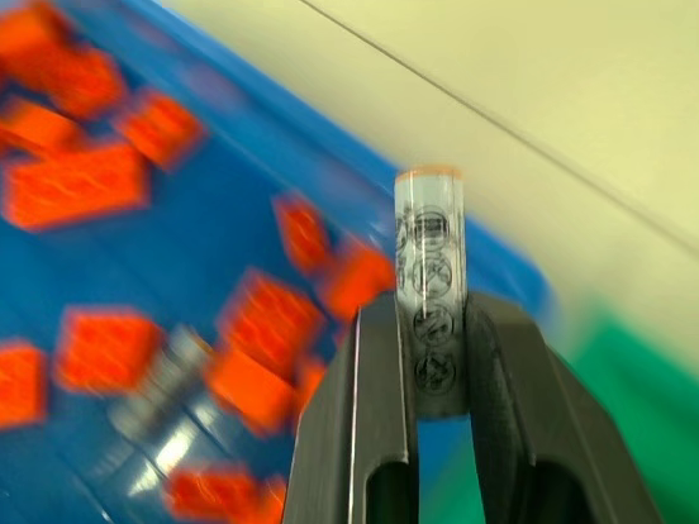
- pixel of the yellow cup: Can't see any yellow cup.
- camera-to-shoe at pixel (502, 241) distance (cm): Not in view.
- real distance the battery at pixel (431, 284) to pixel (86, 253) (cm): 20
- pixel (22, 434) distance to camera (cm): 20
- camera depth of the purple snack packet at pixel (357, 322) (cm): Not found.
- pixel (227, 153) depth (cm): 24
